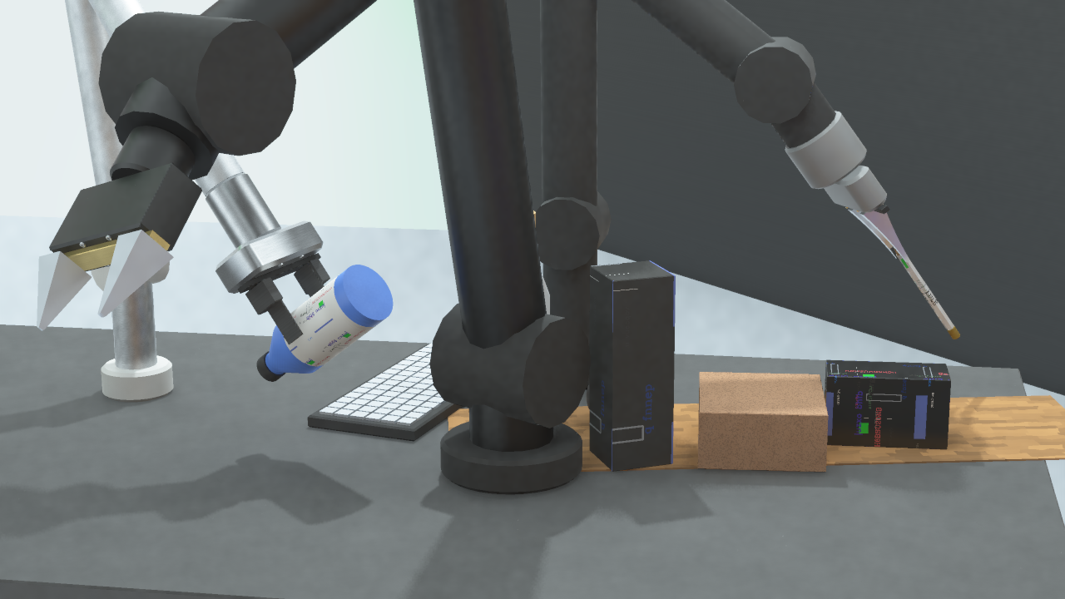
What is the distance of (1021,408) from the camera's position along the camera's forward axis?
201.3 cm

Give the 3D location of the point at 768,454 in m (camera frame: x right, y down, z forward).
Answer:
(0.239, 0.157, 1.821)

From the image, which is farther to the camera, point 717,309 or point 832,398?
point 717,309

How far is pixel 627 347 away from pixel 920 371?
32.8 cm

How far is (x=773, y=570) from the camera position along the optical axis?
1590 millimetres

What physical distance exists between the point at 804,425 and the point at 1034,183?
3167 millimetres

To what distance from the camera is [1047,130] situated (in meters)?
4.702

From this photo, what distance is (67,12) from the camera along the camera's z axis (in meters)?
2.000

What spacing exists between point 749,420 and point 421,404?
0.387 meters

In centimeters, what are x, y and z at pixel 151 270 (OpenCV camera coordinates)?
(-28.7, -2.2, 135.2)

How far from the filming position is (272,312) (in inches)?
71.98

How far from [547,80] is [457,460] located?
48.6 centimetres

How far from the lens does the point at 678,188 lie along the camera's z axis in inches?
236.39

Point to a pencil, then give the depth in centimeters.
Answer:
[929, 297], 203.7 centimeters

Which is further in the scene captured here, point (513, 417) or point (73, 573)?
point (513, 417)

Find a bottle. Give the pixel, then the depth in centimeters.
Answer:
(329, 323), 179.7 centimeters

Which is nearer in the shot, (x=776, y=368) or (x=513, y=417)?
(x=513, y=417)

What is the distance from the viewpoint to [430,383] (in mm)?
2066

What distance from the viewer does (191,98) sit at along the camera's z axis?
4.647 feet
